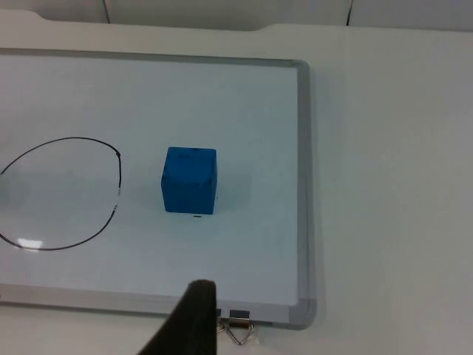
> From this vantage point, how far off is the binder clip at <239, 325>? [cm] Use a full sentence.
The z-distance from the camera to the binder clip at <239, 325> is 39.4 cm.
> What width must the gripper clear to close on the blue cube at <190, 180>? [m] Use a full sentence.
The width across the blue cube at <190, 180> works out to 0.054 m.
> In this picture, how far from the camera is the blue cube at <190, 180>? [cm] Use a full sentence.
From where the picture was taken, the blue cube at <190, 180> is about 43.1 cm away.
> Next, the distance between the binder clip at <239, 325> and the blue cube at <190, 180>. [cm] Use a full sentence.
The direct distance between the binder clip at <239, 325> and the blue cube at <190, 180> works out to 14.0 cm.
